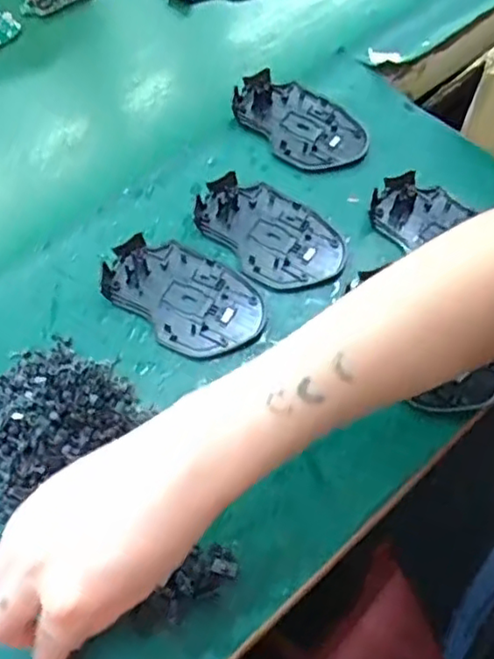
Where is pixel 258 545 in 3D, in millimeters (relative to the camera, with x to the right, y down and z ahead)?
(7, 125, 358)

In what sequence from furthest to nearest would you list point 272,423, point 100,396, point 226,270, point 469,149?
point 469,149
point 226,270
point 100,396
point 272,423

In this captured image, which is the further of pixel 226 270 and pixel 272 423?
pixel 226 270

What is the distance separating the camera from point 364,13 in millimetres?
638

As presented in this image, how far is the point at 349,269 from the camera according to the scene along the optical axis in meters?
0.451

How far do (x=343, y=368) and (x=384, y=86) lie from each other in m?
0.350

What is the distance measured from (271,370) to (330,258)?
173mm

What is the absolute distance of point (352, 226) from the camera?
1.547 feet

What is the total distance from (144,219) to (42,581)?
0.923ft

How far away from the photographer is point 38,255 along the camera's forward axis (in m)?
0.460

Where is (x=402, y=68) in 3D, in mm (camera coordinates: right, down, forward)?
(134, -225, 559)

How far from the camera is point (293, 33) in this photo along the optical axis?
0.630 meters

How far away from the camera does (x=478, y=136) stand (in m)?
0.514

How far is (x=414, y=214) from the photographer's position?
47.5 centimetres

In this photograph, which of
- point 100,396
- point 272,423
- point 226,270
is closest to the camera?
point 272,423

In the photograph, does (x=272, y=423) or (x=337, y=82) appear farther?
(x=337, y=82)

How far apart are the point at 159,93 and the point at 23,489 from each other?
0.363 meters

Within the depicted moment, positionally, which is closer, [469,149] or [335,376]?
[335,376]

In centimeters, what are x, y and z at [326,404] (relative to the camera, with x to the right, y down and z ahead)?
(3.7, 3.6, 29.7)

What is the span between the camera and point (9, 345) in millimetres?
420

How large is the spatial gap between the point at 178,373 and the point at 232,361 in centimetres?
3.7

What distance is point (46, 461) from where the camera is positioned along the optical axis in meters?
0.367

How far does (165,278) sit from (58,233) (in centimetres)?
9.3
